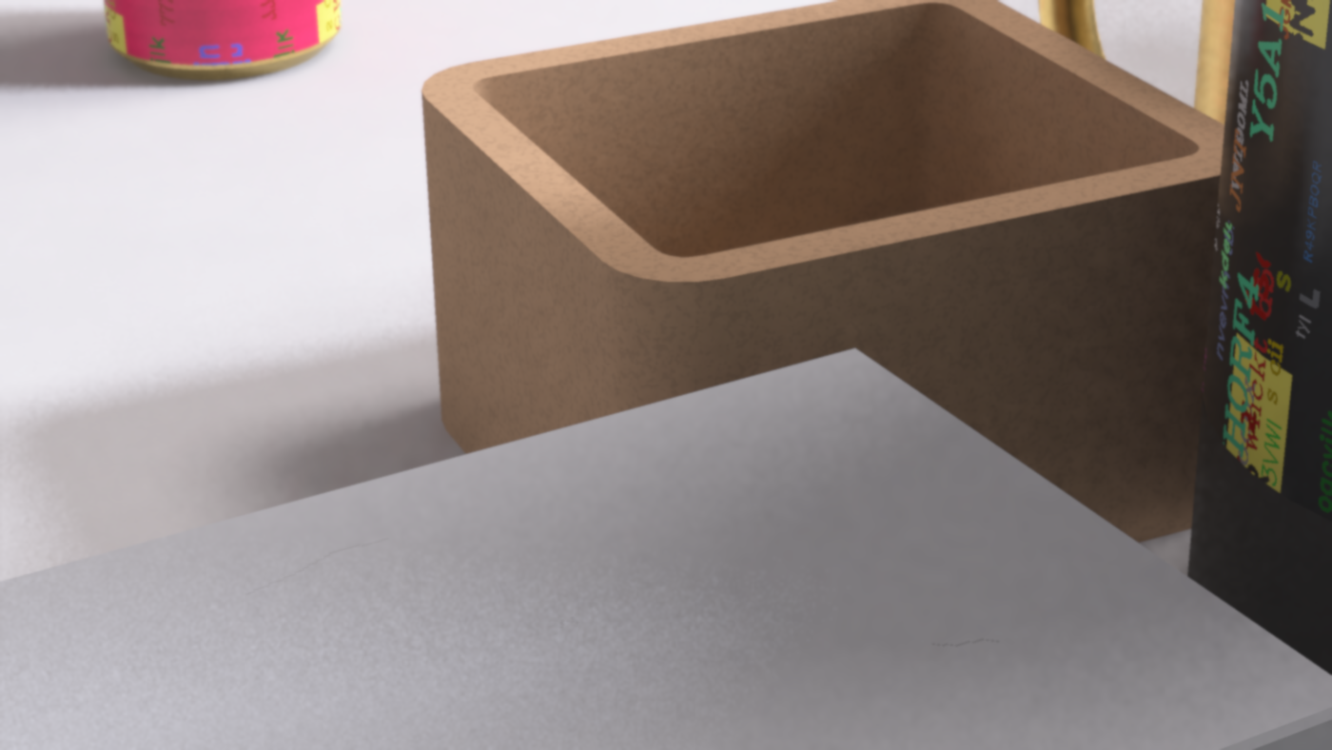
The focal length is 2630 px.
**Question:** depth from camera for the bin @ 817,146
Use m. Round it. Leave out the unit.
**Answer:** 0.45

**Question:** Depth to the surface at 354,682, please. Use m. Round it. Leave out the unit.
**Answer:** 0.27

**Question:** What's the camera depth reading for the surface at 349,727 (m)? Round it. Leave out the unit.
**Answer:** 0.26

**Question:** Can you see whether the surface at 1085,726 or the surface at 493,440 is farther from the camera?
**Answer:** surface at 493,440

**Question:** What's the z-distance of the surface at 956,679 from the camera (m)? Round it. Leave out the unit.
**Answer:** 0.27

